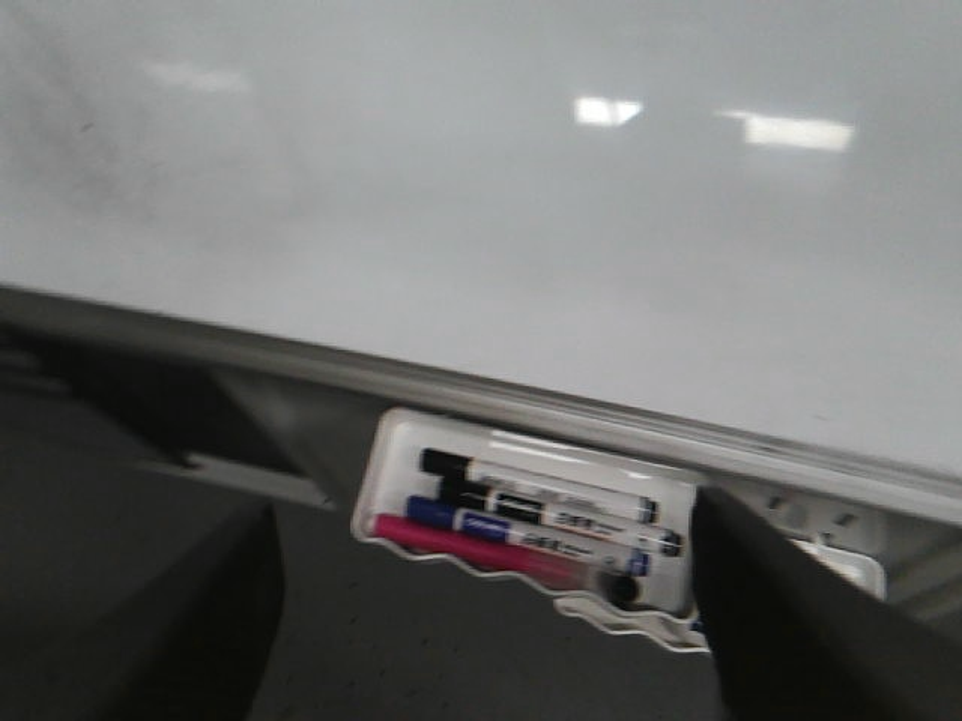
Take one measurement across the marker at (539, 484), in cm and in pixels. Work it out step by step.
Actual size: about 14.4 cm
Edges: (422, 457), (657, 513)
Size in the image = sqrt((657 - 422)^2 + (513 - 457)^2) = 242 px
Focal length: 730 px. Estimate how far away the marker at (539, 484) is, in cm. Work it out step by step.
Depth = focal length * actual size / size in the image = 730 * 14.4 / 242 = 43.4 cm
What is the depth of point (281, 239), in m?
0.300
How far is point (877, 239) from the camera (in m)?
0.246
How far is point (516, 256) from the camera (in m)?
0.278
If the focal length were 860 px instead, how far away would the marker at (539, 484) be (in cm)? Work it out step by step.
Depth = focal length * actual size / size in the image = 860 * 14.4 / 242 = 51.2 cm
